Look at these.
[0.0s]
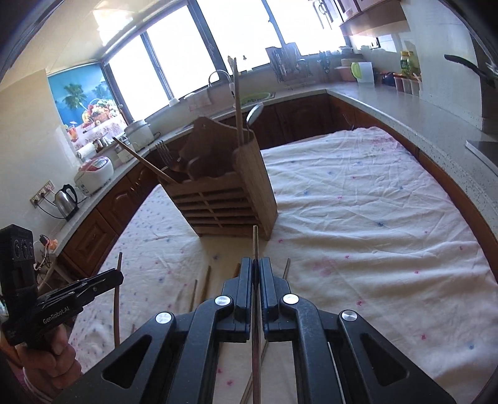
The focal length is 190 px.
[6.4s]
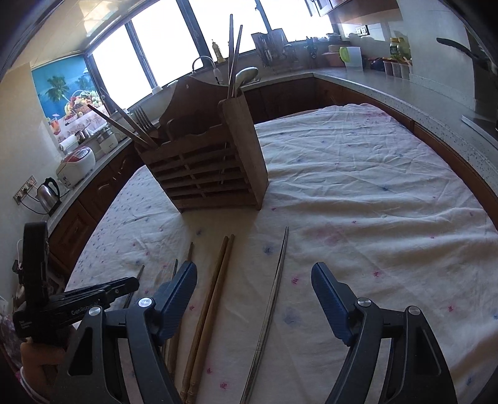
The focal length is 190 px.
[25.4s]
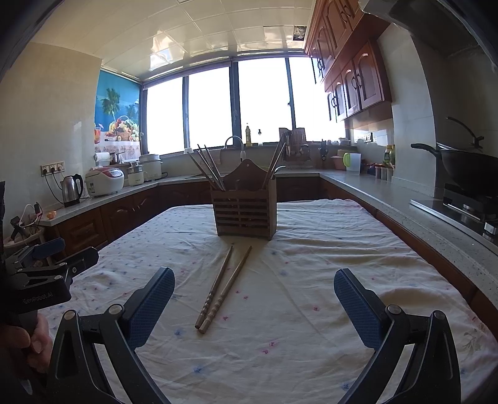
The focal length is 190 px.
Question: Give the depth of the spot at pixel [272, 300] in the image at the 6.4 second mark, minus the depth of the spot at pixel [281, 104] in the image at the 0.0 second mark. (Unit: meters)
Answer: -0.931 meters.

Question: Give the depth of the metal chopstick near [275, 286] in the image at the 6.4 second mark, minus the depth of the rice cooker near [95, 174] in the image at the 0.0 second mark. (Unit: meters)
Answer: -0.784 meters.

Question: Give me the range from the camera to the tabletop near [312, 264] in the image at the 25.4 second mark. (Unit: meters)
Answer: 0.324 meters.

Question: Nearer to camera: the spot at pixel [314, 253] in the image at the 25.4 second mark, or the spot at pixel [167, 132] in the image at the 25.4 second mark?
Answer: The spot at pixel [314, 253] in the image at the 25.4 second mark.

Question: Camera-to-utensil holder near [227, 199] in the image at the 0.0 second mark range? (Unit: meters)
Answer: 0.254 meters.

